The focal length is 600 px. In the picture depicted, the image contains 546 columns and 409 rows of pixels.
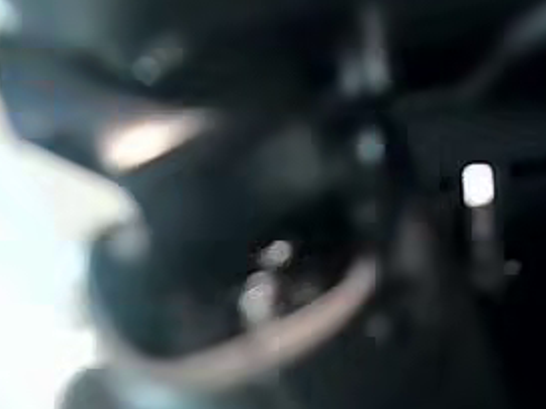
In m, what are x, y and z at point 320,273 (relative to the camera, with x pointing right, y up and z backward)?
(0.004, -0.006, -0.054)

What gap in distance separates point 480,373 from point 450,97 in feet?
0.109

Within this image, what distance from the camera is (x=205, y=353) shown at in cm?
5.5

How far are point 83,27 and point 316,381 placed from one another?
0.035 meters

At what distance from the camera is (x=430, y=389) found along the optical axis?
0.214 feet

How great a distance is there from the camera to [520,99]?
2.80 inches

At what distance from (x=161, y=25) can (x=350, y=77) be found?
1.6 cm

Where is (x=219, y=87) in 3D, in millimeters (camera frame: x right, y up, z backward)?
(-4, 10, -54)

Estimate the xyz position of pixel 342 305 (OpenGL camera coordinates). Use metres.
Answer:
(0.006, -0.009, -0.052)

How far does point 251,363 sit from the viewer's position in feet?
0.175

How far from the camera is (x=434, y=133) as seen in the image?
72 millimetres

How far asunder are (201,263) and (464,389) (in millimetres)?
36

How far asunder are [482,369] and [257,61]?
0.145 ft

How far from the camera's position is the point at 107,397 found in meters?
0.100

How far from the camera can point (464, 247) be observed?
0.078 meters

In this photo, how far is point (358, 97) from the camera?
0.057 m

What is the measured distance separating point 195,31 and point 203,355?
0.028 meters

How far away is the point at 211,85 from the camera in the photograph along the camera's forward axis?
0.178 ft
